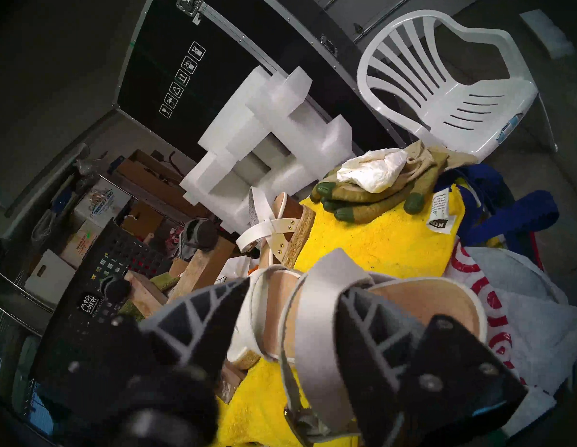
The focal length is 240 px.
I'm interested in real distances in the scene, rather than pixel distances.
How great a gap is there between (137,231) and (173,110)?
4.051 ft

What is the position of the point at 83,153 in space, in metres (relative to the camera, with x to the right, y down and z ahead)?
(-1.903, -0.643, 1.842)

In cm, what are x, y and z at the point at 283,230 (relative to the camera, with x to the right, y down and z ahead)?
(-0.6, 1.0, 33.8)

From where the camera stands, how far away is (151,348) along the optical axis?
0.066m

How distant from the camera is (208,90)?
110.0 cm

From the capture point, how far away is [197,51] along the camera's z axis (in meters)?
0.952

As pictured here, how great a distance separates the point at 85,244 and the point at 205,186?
135.9cm

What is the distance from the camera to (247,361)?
0.904ft

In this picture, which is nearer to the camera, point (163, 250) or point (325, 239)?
point (325, 239)

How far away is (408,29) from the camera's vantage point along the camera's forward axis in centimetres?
83.0

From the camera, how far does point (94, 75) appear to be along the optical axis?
2.401 m

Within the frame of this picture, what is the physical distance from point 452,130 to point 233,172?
107.1 centimetres

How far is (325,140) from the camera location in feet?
2.982

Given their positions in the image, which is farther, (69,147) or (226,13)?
(69,147)

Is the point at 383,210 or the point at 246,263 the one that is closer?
the point at 383,210

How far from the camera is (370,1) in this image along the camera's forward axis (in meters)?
2.027

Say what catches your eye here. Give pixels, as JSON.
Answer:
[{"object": "buckle", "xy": [298, 425]}, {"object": "shoe", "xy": [408, 299]}]

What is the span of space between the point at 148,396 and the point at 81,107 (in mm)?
3501
